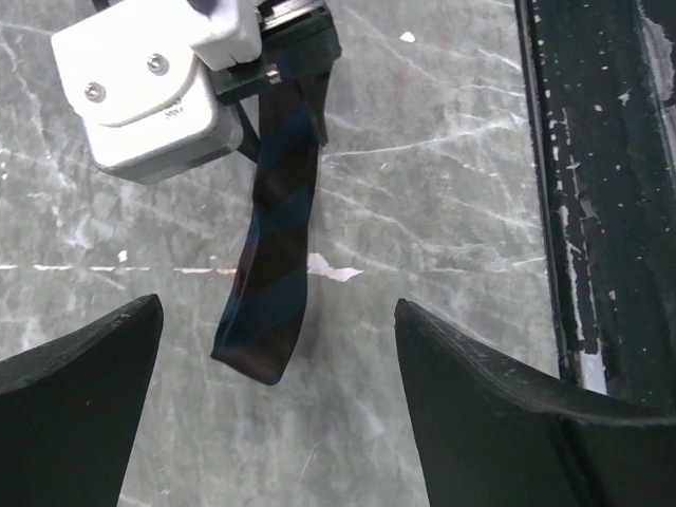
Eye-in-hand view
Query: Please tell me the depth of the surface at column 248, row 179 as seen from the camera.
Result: About 29.5 cm.
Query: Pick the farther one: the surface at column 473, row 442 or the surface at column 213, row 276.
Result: The surface at column 213, row 276.
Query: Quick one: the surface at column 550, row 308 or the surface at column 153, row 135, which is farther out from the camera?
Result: The surface at column 550, row 308.
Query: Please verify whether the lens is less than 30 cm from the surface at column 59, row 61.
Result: Yes.
